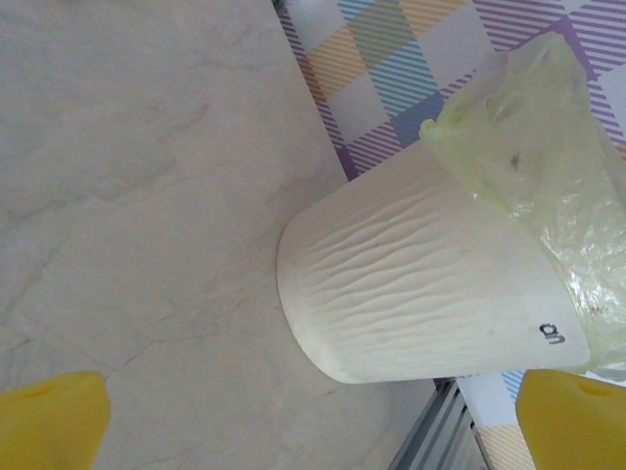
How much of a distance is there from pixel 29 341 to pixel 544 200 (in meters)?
0.331

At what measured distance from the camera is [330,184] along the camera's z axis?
593 millimetres

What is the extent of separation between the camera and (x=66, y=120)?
0.314m

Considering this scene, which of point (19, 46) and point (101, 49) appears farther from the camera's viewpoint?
point (101, 49)

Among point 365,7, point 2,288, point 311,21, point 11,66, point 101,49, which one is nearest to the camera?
point 2,288

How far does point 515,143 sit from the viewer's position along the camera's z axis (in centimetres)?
28.0

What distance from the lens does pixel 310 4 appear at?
69.6 cm

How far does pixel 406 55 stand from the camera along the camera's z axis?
0.628 meters

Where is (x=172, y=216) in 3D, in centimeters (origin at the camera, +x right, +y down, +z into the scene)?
(-12.4, -1.7, 36.0)

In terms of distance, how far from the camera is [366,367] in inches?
15.74

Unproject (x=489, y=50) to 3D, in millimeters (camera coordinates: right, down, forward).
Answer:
(244, -256, 567)

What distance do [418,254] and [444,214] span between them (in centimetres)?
3.8

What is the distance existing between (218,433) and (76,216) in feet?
0.649

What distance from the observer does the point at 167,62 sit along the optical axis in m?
0.423

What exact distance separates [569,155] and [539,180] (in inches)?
0.86

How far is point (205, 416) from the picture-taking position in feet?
1.040

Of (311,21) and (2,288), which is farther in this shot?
(311,21)

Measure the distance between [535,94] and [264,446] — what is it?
347 mm

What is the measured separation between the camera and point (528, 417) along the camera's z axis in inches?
3.53

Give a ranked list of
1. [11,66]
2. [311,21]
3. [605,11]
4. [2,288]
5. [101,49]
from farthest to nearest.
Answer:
1. [311,21]
2. [605,11]
3. [101,49]
4. [11,66]
5. [2,288]

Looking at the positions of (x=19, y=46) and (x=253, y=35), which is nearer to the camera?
(x=19, y=46)

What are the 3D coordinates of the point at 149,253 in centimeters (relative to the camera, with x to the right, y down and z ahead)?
(-13.3, 1.5, 33.0)

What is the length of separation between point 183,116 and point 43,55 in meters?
0.127
